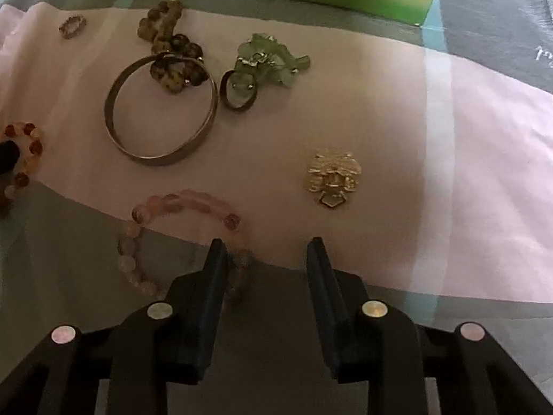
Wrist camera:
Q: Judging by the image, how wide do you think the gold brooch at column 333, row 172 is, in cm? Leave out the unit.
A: 2.2
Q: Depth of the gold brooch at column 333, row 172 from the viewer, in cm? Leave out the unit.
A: 12.8
